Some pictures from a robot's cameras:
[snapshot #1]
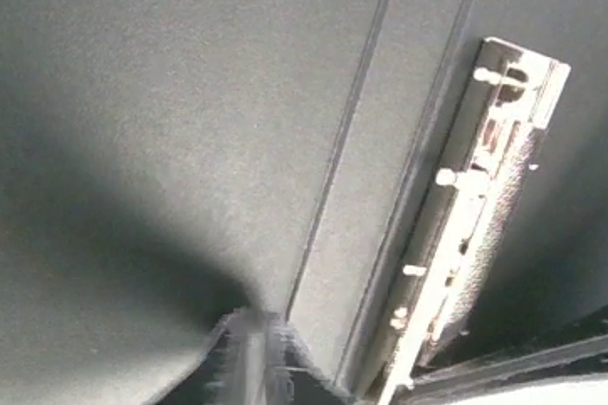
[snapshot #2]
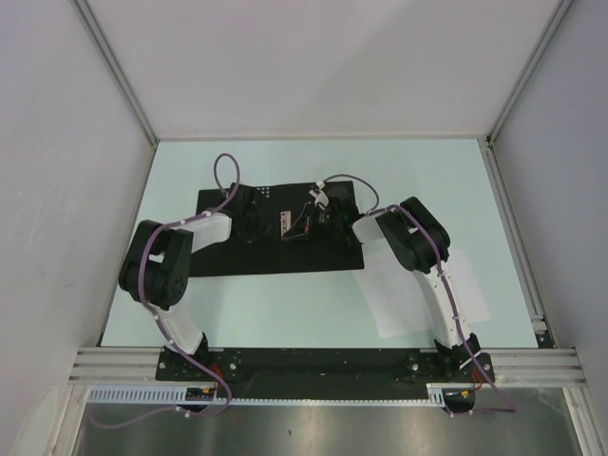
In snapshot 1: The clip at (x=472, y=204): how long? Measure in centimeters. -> 8.5 cm
